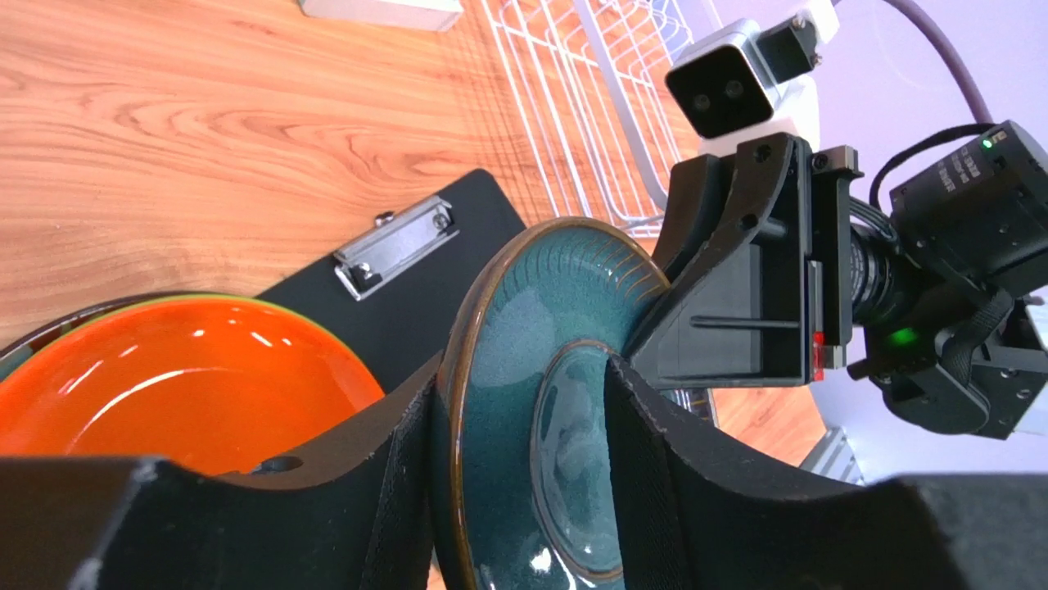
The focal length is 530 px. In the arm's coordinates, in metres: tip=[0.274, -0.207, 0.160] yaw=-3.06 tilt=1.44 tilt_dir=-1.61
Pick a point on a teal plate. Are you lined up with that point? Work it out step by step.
Teal plate: at (569, 285)
Going straight down, the gripper lands at: (528, 367)
Offset right in the picture ≈ 0.003 m
Offset up in the picture ≈ 0.021 m
Picture right, in the arm's axes = (cos(yaw), sin(yaw)) = (cos(-3.06), sin(-3.06)) = (-0.997, -0.082)
Picture up, in the arm's axes = (-sin(yaw), cos(yaw)) = (0.082, -0.997)
Move = offset right × picture right + offset up × picture up = 0.003 × (-0.997, -0.082) + 0.021 × (0.082, -0.997) = (-0.001, -0.021) m
Target = tip + move = (0.274, -0.207) + (-0.001, -0.021) = (0.273, -0.228) m
Length of the move = √((-0.001)² + (-0.021)²) = 0.021 m
Lined up (within 0.02 m)? 0.021 ≥ 0.02, so no
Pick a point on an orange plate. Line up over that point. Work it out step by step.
Orange plate: at (201, 379)
Going straight down, the gripper lands at: (528, 367)
Offset right in the picture ≈ -0.057 m
Offset up in the picture ≈ 0.021 m (as if seen from straight overhead; perspective puts the point's pixel below the landing spot)
Picture right, in the arm's axes = (cos(yaw), sin(yaw)) = (cos(-3.06), sin(-3.06)) = (-0.997, -0.082)
Picture up, in the arm's axes = (-sin(yaw), cos(yaw)) = (0.082, -0.997)
Move = offset right × picture right + offset up × picture up = -0.057 × (-0.997, -0.082) + 0.021 × (0.082, -0.997) = (0.059, -0.016) m
Target = tip + move = (0.274, -0.207) + (0.059, -0.016) = (0.333, -0.223) m
Length of the move = √(0.059² + (-0.016)²) = 0.061 m
Lined up before the move (within 0.02 m)? 0.061 ≥ 0.02, so no
